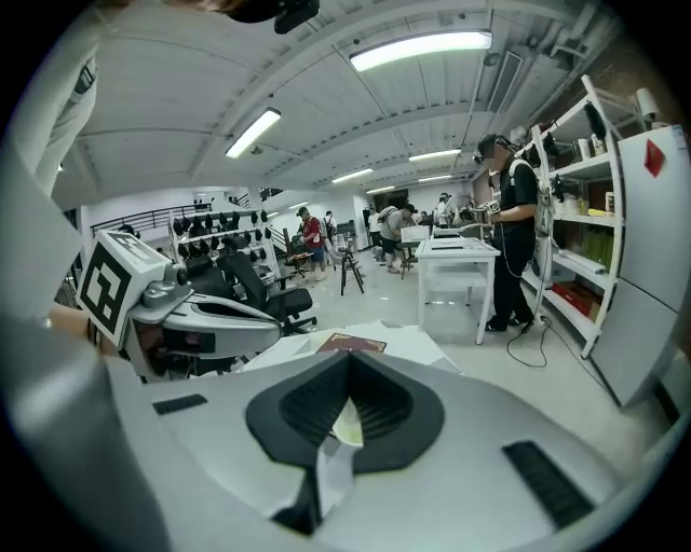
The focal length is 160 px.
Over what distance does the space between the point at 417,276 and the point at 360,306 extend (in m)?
1.388

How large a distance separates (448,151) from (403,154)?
4.488 ft

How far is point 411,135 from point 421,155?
0.547m

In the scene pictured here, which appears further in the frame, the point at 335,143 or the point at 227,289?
the point at 335,143

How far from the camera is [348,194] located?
472.8 centimetres

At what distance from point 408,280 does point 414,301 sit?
77.1cm

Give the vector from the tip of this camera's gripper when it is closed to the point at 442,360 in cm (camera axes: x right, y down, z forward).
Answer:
(21.6, 14.9, 21.4)

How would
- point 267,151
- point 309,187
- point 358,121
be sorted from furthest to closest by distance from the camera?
point 309,187 > point 267,151 > point 358,121

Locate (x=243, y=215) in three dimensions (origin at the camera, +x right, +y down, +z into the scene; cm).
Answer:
(-231.5, -125.1, 302.7)

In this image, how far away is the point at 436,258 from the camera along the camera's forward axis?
3.555ft

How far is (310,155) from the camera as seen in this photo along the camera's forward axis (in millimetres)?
3021

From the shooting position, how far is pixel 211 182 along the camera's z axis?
281.1cm

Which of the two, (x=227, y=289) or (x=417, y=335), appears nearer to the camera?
(x=417, y=335)

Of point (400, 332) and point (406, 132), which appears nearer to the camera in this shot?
point (400, 332)

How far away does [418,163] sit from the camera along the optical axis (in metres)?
4.186

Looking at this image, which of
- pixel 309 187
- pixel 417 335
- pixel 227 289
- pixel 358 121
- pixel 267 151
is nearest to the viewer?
pixel 417 335

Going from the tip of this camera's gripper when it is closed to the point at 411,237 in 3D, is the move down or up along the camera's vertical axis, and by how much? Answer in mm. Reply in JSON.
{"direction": "up", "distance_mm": 636}

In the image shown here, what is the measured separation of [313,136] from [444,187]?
420.2 cm

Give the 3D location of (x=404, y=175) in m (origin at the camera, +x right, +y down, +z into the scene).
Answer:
(1.694, -3.137, 4.623)

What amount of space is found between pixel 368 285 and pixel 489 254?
6.912ft

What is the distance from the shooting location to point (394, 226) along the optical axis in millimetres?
2976

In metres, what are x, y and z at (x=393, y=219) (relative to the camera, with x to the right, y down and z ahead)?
(0.800, -1.020, 2.952)

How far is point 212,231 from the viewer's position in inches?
98.69

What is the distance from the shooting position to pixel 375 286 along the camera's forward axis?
278.1 cm

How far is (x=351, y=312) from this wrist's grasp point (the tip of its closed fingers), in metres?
2.022

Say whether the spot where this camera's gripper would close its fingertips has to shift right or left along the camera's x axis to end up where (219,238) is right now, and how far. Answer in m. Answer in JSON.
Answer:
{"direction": "left", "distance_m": 2.452}

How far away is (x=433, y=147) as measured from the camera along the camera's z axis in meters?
3.285
